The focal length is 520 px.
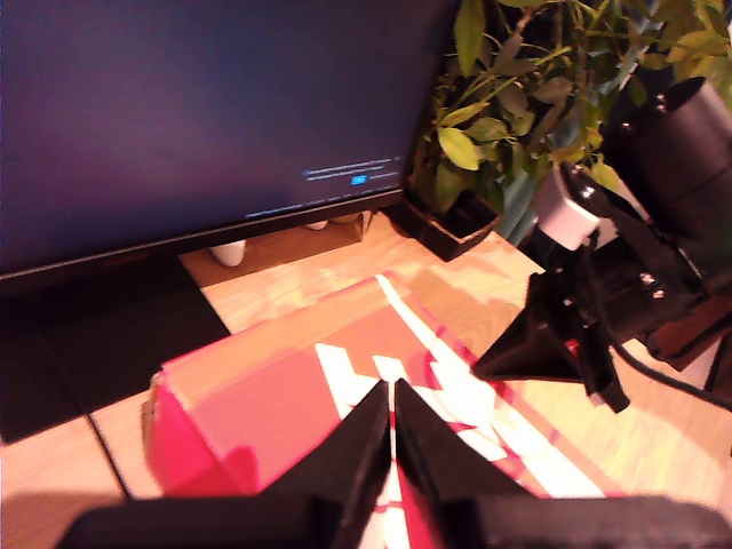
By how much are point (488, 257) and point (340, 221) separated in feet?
0.71

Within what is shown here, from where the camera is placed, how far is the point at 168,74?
0.29 meters

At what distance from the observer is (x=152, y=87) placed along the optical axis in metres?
0.29

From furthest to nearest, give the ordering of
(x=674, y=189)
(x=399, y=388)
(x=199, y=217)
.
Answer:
(x=199, y=217) > (x=674, y=189) > (x=399, y=388)

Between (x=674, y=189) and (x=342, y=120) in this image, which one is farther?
(x=342, y=120)

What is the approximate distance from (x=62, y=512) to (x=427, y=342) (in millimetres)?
270

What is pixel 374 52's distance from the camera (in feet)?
1.25

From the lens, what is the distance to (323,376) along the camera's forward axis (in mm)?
329

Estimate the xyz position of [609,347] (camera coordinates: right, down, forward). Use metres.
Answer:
(0.136, 0.037, 0.307)

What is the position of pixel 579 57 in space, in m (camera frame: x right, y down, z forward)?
(0.215, -0.245, 0.560)

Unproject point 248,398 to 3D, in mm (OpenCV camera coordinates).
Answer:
(-75, 66, 299)

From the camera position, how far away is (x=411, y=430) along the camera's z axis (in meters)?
0.10

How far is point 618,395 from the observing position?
281 mm

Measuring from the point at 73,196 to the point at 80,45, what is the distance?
3.47 inches

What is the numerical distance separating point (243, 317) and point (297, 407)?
0.21 metres

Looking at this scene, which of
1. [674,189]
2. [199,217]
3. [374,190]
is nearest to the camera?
[674,189]

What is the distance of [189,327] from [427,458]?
41.5 cm

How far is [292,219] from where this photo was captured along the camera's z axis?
1.452ft

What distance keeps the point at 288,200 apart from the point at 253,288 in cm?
14.1

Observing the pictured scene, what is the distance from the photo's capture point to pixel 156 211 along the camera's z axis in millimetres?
348

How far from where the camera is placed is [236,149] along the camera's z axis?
357 mm
